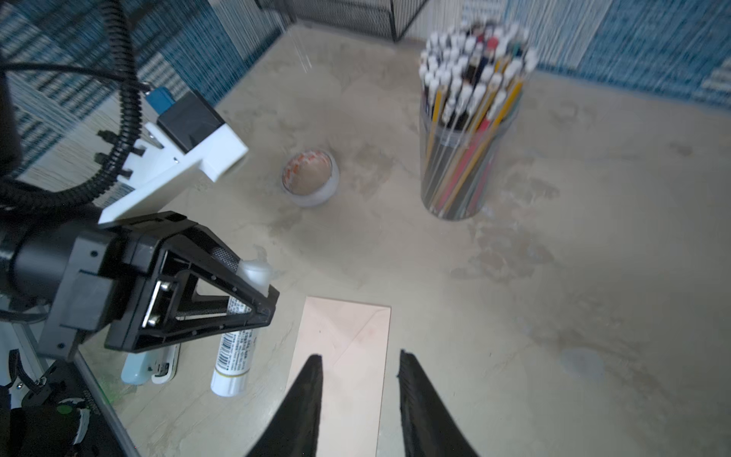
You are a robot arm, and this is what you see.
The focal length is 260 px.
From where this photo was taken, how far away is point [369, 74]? 48.6 cm
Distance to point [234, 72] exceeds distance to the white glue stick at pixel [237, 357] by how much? 43.4 cm
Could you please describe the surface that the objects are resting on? They are resting on a grayish-beige surface with a mottled, blotchy look.
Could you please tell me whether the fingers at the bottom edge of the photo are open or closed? They are open, with a gap between them.
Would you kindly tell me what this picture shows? A black robotic gripper holds a white tube-shaped item above a mottled tabletop with a roll of tape, a pale rectangular sheet or board and a cup packed with pencils or similar sticks, while the dark fingers of the camera's own gripper show at the bottom edge.
